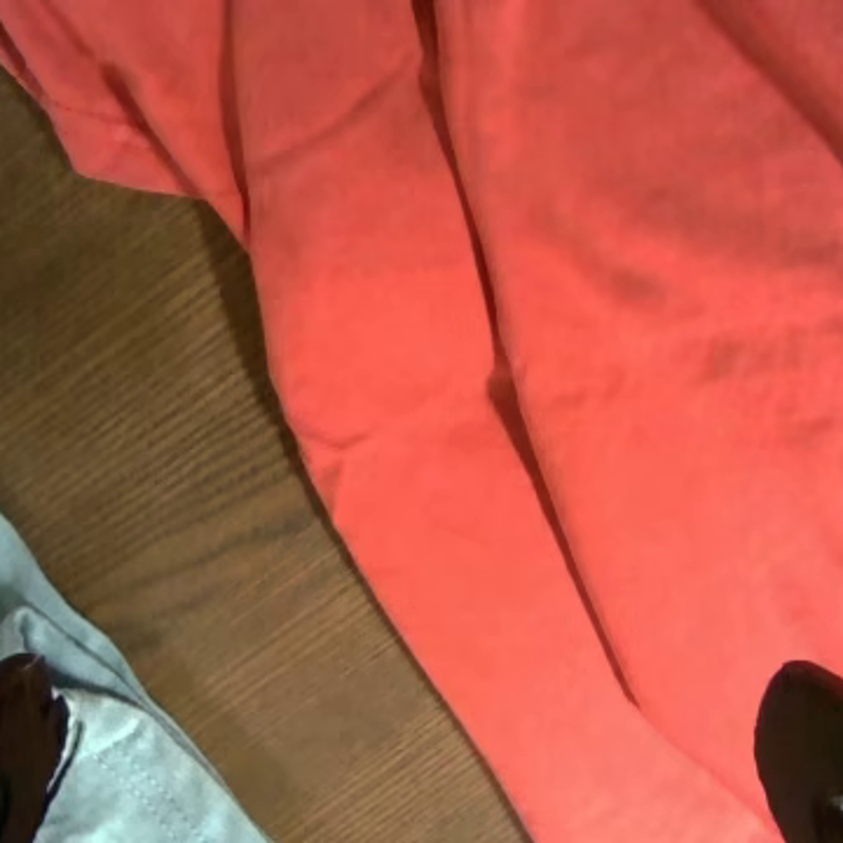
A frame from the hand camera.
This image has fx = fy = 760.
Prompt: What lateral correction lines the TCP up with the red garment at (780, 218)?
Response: Right: 10.0 centimetres.

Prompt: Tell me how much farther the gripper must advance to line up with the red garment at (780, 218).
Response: 13.7 centimetres.

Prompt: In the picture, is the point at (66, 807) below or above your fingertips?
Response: Below.

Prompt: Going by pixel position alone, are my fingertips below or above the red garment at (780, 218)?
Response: Below.

